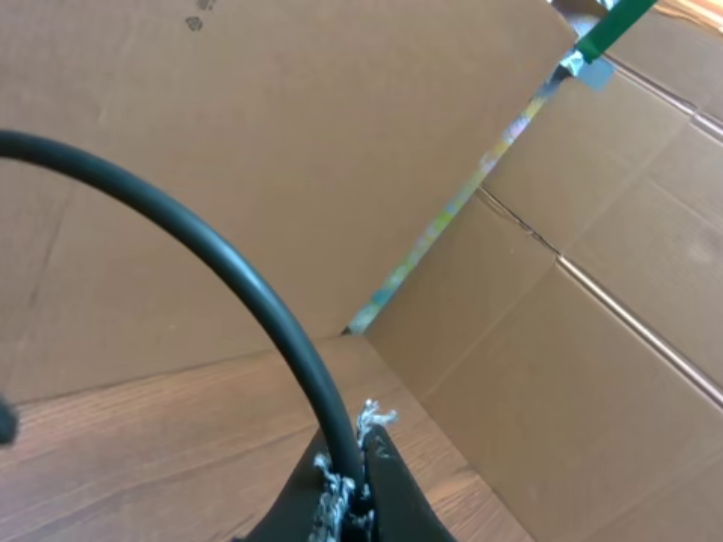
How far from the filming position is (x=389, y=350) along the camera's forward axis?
1142 mm

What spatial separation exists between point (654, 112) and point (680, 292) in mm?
306

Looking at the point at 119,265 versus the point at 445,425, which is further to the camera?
the point at 445,425

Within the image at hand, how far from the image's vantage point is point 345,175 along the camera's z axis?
2.360 feet

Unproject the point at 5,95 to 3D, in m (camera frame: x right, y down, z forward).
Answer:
(-0.274, -0.135, 0.371)

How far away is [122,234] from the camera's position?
539 mm

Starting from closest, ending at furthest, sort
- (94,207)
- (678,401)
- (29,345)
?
(94,207) < (29,345) < (678,401)

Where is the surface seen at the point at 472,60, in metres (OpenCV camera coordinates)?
(0.164, -0.312, 0.724)

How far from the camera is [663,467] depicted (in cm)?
81.7

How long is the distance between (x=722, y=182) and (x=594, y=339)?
1.056ft

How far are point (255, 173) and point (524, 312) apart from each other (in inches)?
23.69

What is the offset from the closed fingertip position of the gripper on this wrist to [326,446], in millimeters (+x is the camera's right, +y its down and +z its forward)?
(-4, -6, -17)

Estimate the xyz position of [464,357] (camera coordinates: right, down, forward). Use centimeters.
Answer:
(21.6, 18.1, 102.6)

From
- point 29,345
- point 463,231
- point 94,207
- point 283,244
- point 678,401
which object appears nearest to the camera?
point 94,207

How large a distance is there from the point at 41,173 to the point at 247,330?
46.9cm

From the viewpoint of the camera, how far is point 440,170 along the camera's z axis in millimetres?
897

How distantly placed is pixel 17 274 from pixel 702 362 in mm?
957

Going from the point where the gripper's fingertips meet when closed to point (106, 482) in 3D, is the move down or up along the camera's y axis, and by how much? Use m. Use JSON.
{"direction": "down", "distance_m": 0.229}

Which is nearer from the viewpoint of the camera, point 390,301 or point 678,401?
point 678,401

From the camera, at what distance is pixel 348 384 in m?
1.012

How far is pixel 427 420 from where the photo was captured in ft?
3.477

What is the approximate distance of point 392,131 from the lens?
719mm

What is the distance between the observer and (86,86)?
0.403m

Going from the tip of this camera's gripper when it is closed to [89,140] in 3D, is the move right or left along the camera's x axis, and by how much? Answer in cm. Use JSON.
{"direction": "left", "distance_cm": 24.5}

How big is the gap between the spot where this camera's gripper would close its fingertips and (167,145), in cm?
47.1

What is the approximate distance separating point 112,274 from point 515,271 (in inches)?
27.98

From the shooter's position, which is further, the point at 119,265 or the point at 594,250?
the point at 594,250
